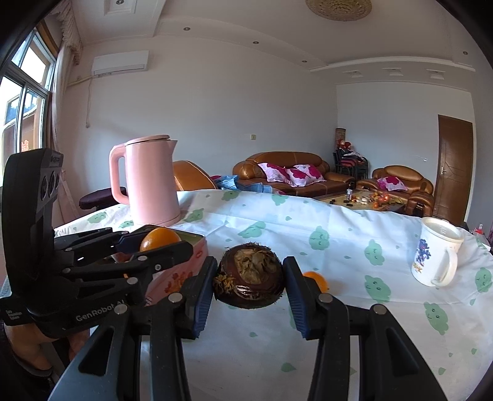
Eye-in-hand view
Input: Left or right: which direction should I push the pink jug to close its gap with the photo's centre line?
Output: right
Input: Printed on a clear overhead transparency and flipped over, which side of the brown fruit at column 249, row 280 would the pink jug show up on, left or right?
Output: right
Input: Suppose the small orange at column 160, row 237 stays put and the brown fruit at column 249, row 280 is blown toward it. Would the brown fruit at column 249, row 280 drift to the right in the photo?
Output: no
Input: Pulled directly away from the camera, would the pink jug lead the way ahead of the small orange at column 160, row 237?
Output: yes
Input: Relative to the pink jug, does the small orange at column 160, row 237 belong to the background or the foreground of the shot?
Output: the foreground
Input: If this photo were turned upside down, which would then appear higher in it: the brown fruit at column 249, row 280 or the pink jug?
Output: the brown fruit
